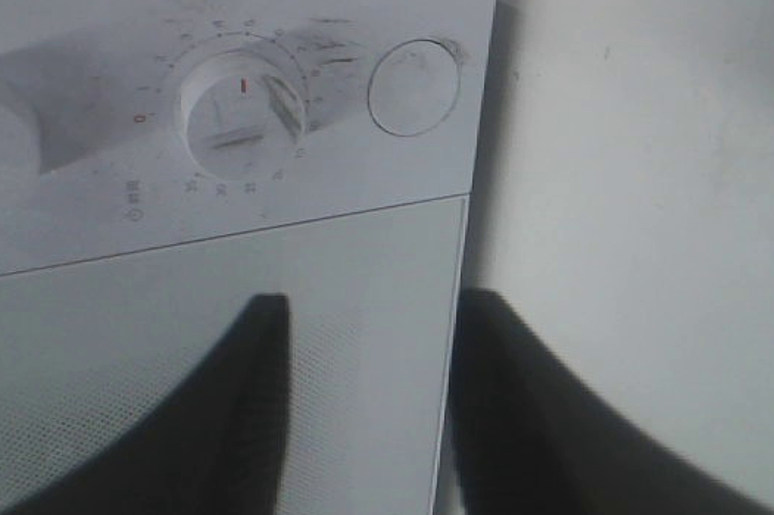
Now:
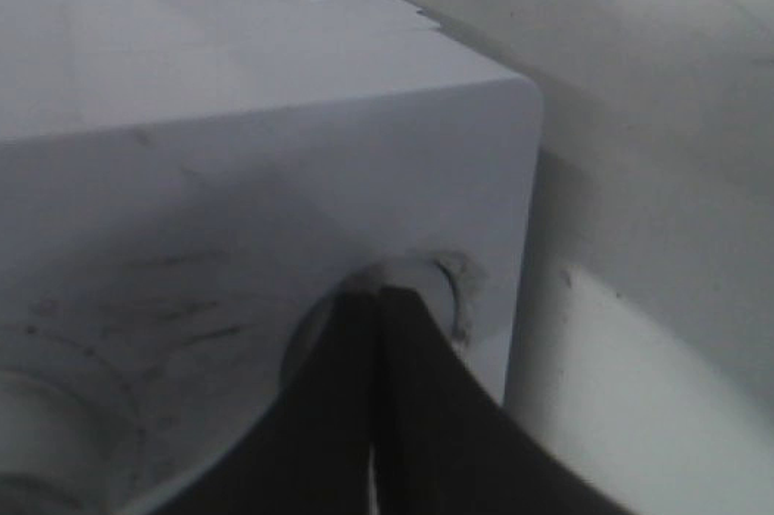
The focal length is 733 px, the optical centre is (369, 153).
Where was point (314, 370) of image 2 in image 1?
on the gripper
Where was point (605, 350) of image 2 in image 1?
[532, 108]
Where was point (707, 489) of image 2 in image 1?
[571, 159]
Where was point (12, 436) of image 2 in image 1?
[272, 71]
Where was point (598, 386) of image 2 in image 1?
[529, 129]
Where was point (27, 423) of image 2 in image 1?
[275, 69]
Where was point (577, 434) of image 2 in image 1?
[519, 161]
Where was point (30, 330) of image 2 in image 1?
[272, 40]
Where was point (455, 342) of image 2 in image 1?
[452, 91]
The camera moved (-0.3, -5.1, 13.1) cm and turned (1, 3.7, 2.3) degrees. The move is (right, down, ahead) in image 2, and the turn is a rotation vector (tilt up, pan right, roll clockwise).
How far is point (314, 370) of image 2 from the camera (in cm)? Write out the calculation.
Same point in image 1: it moves with the camera, so can't triangulate
Depth ≈ 9.0 cm
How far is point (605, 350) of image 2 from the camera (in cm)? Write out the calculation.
Same point in image 1: (532, 108)
Lens distortion: small
With the camera's turn undone = (532, 108) rotated by (-1, -3.7, -2.3) degrees = (481, 116)
Parallax in y = 116 − 350 = -234 px
Pixels from centre = 116 − 153 = -37 px
Depth = (focal length × move down − pixels from centre × move ahead) ÷ parallax = (733 × (-5.1) − (-37) × 13.1) ÷ (-234) = (-3738.3 − (-484.7)) ÷ (-234) = -3253.6 ÷ (-234) = 13.9 cm
